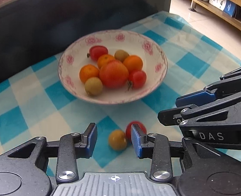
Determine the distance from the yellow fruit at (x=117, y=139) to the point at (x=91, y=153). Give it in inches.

3.4 inches

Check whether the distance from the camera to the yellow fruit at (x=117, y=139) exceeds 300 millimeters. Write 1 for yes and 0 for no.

0

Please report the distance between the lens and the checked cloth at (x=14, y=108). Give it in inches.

9.3 inches

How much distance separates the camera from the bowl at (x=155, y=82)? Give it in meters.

0.237 meters

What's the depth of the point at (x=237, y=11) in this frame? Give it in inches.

31.9 inches

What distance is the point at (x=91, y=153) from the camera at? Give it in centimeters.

10.9 centimeters

